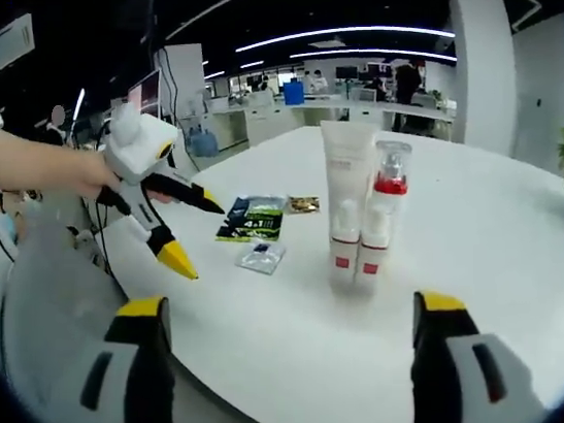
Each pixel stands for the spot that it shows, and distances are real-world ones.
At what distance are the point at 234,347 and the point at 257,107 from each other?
3.027m

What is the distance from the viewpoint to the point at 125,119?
0.161m

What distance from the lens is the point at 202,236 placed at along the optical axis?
37.6 centimetres

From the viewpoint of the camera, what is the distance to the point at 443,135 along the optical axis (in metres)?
1.944

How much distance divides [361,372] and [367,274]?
0.351ft

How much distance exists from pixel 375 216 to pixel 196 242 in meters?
0.302

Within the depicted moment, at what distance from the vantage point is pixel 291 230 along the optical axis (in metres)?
0.368

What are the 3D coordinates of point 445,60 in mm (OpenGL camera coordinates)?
(4041, 3704, -3165)

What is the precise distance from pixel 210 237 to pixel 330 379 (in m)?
0.299

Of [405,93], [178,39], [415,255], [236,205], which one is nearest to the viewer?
[415,255]

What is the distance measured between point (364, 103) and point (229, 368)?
10.296 feet

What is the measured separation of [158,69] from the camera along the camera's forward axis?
1.567 ft

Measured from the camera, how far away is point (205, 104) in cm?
344.2

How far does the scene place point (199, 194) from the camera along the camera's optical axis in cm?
29.2

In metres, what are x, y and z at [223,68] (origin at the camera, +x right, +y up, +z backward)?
(-1.640, 3.827, -4.769)

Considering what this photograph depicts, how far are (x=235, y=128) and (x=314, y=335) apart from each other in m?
3.967

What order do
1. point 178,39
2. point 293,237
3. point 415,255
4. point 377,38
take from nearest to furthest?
point 415,255, point 293,237, point 178,39, point 377,38

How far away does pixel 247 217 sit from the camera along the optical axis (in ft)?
1.351

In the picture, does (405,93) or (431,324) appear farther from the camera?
(405,93)

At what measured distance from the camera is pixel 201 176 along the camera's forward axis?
648 mm

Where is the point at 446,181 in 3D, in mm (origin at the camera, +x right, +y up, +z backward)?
(443, 77, -455)

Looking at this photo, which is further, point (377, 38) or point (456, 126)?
point (377, 38)

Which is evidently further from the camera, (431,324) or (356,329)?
(356,329)
